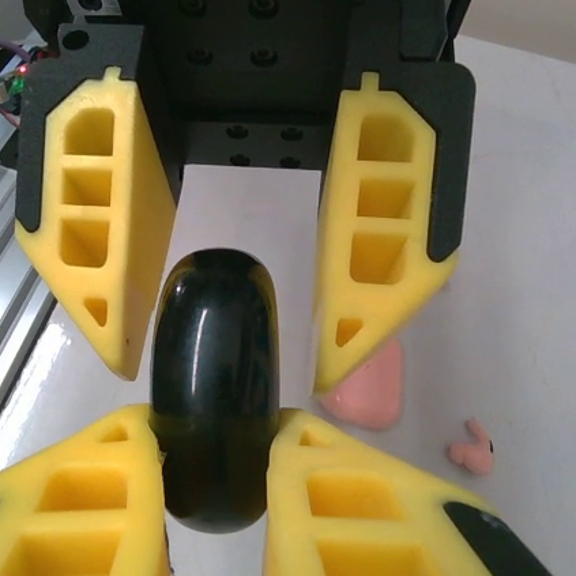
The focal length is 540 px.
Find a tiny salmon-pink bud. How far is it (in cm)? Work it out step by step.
Pixel: (471, 447)
Edge pixels: (462, 468), (486, 435)
Size in the image = sqrt((486 - 462)^2 + (468 - 435)^2) = 41 px
Real size: about 2.3 cm
Depth = focal length * real size / size in the image = 540 * 2.3 / 41 = 30.3 cm
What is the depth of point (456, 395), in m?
0.320
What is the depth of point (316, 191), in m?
0.407
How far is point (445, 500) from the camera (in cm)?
6.3
